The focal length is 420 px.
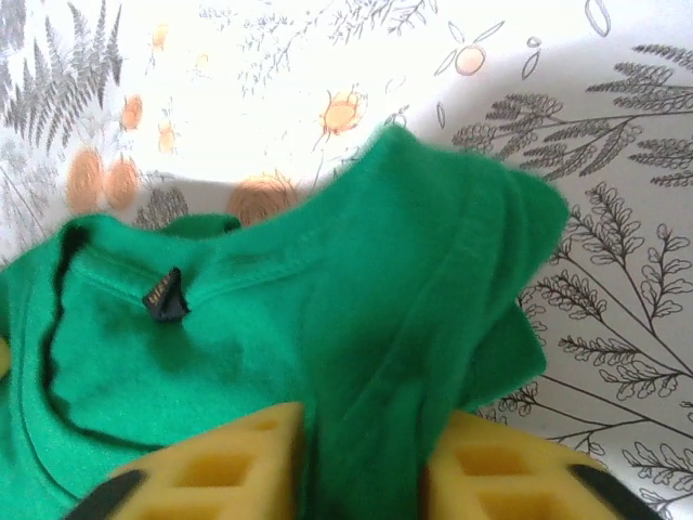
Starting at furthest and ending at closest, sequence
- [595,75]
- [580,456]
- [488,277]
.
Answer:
1. [595,75]
2. [488,277]
3. [580,456]

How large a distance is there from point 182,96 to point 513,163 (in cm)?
16.3

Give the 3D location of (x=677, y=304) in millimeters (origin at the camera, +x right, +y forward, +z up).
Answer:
(79, 101, -11)

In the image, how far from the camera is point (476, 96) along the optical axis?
13.0cm

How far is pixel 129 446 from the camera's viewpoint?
0.418ft

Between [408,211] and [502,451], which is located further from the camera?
[408,211]

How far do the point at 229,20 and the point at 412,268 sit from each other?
6.57 inches

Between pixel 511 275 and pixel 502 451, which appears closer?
pixel 502 451

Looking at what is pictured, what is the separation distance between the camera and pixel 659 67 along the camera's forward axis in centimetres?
10.6

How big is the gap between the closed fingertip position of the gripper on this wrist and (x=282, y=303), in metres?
0.036

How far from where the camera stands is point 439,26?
0.138m

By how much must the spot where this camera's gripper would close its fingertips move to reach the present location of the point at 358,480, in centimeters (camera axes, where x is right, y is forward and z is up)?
(0.0, -1.9, -0.4)

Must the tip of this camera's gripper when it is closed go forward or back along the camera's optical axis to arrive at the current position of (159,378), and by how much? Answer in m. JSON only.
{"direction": "forward", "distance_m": 0.033}

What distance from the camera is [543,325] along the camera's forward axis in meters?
0.116

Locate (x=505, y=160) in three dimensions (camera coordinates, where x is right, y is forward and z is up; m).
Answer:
(0.046, 0.124, 0.029)

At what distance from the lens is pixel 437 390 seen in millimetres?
79

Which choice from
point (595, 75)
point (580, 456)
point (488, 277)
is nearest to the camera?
point (580, 456)

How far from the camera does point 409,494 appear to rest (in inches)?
2.88

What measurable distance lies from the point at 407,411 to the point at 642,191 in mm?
83

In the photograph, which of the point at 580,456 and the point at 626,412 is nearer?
the point at 580,456

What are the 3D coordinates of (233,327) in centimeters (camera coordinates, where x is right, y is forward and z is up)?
(-3.3, 12.0, -1.9)

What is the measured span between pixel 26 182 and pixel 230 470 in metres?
0.317

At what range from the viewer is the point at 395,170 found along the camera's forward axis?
0.099 m

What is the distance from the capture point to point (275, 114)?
0.173m

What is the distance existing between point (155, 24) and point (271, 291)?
191 mm

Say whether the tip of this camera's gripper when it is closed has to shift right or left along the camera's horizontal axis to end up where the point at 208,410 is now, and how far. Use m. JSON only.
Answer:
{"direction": "left", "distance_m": 0.040}

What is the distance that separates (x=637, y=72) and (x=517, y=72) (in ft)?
0.100
